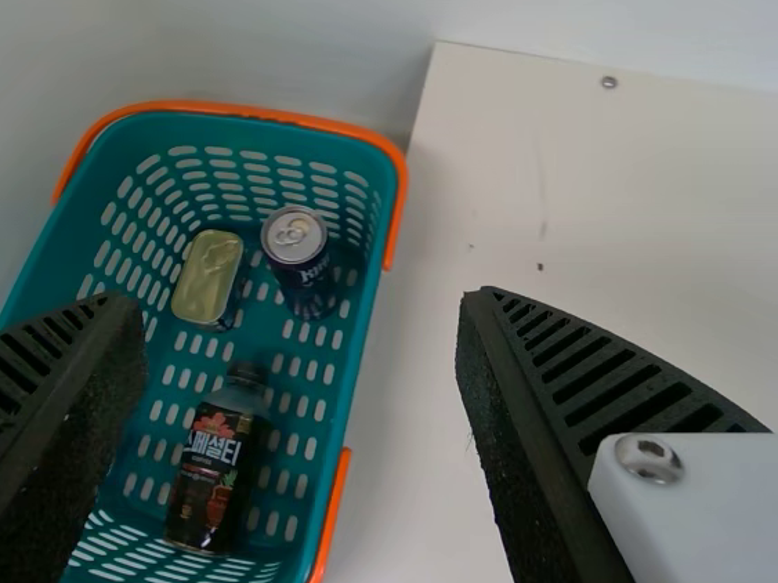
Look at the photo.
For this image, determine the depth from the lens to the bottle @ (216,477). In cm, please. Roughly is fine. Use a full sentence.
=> Seen from the camera, the bottle @ (216,477) lies at a depth of 45 centimeters.
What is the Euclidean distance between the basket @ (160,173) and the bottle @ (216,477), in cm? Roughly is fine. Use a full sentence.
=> In the real scene, the basket @ (160,173) and the bottle @ (216,477) are separated by 29 centimeters, point to point.
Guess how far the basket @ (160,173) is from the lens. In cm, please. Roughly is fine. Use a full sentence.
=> The basket @ (160,173) sits 53 centimeters from the camera.
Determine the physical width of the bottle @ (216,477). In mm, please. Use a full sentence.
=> The span of the bottle @ (216,477) from edge to edge is 66 millimeters.
